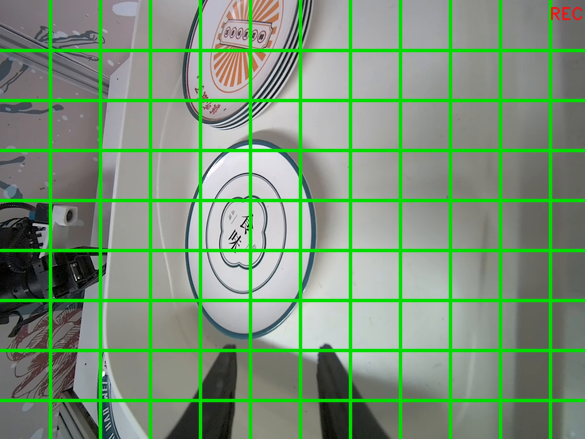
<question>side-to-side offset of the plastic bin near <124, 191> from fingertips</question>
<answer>Approximately 16.6 cm to the left.</answer>
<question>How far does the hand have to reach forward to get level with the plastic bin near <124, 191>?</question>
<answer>Still 19.8 cm.</answer>
